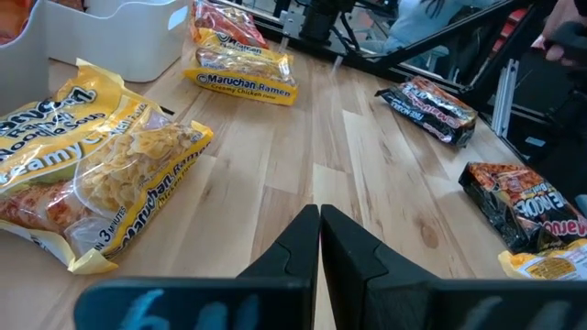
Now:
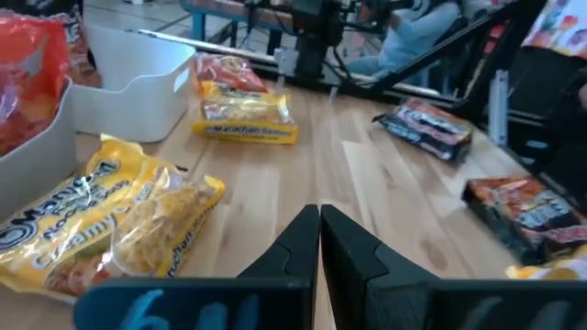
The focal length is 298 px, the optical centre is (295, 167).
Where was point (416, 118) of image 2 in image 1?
[421, 97]
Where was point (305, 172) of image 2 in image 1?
[301, 136]
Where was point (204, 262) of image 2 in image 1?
[182, 212]
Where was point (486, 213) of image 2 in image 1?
[483, 197]
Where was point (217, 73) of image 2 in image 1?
[217, 22]
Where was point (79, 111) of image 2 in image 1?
[56, 36]
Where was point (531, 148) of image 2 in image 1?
[529, 144]
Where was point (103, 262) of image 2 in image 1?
[62, 193]
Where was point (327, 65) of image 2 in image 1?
[335, 33]
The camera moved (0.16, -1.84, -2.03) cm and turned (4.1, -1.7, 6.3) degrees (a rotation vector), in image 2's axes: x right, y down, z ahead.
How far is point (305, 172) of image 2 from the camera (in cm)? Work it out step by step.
Same point in image 1: (301, 136)
Lens distortion: small
Without the rotation = (301, 136) rotated by (-4.1, 1.7, -6.3) degrees = (308, 156)
Shift in y = 156 - 172 = -16 px
Pixels from centre = 156 - 167 = -11 px
Depth = (focal length * move down - pixels from centre * move ahead) / shift = (298 * (-1.84) - (-11) * (-2.03)) / (-16) = (-548.32 - 22.33) / (-16) = -570.65 / (-16) = 35.7 cm
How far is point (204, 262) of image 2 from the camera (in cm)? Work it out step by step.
Same point in image 1: (182, 212)
Lens distortion: small
Without the rotation = (182, 212) rotated by (-4.1, 1.7, -6.3) degrees = (197, 245)
Shift in y = 245 - 262 = -17 px
Pixels from centre = 245 - 167 = 78 px
Depth = (focal length * move down - pixels from centre * move ahead) / shift = (298 * (-1.84) - 78 * (-2.03)) / (-17) = (-548.32 - (-158.34)) / (-17) = -389.98 / (-17) = 22.9 cm
